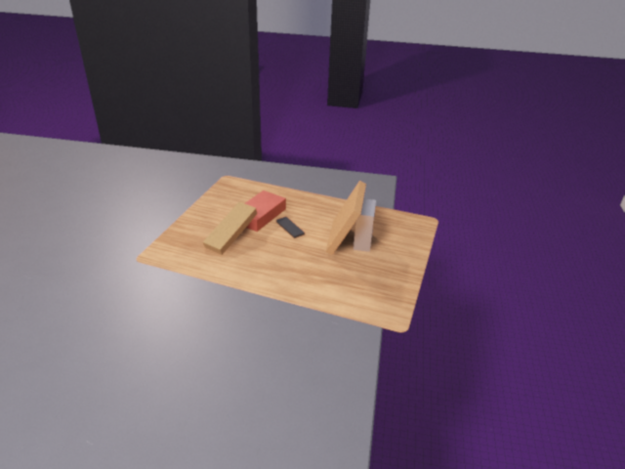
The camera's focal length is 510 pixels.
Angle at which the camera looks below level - 35°
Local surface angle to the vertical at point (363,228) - 0°
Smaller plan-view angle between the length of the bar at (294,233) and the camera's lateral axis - 55°
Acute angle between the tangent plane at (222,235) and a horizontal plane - 16°
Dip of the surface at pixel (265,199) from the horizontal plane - 0°
